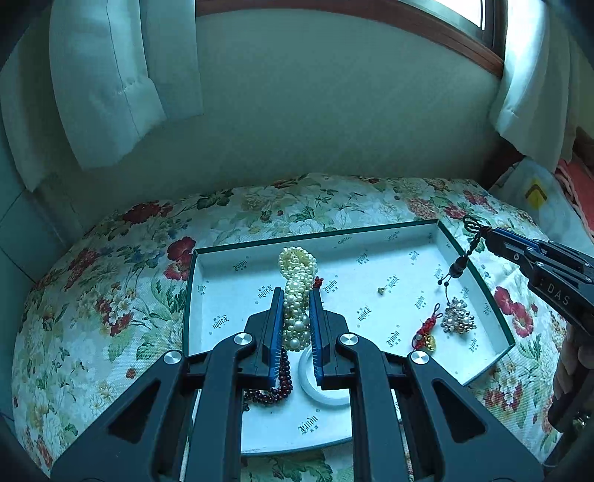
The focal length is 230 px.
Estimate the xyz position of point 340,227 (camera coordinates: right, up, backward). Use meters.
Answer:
(0.064, 0.017, -0.328)

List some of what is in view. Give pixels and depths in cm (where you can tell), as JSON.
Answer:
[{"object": "brooch", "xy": [458, 317], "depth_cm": 19.9}, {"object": "white bangle", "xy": [321, 396]}, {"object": "tray", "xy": [476, 278], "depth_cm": 22.0}]

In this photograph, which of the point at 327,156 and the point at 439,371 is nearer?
the point at 439,371

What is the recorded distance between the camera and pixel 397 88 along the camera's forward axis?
15.32 inches

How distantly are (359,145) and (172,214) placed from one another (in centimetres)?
42.1

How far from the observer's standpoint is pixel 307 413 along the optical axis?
0.510ft

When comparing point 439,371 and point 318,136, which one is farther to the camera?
point 318,136

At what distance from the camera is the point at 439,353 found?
18.7 centimetres

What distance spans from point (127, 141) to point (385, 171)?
54.8 centimetres

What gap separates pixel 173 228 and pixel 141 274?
0.356 ft

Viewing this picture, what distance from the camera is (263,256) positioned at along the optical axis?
0.869 ft

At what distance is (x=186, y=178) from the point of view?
1.347ft

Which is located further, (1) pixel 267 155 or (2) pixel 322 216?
(1) pixel 267 155

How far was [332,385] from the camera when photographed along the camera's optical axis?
0.07 metres

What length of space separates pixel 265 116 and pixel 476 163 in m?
0.70

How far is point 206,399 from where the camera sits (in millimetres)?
50

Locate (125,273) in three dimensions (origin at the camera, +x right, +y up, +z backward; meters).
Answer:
(-0.249, -0.050, -0.261)

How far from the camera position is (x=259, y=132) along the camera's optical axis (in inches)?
16.22
